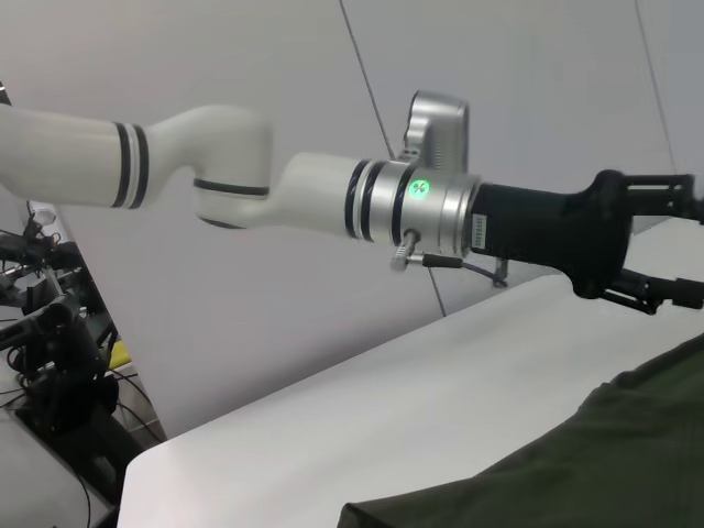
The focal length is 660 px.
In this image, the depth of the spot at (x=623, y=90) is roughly 36 inches.
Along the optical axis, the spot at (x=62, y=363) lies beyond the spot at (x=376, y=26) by 29 inches.
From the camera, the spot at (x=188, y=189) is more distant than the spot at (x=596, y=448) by 12 inches.
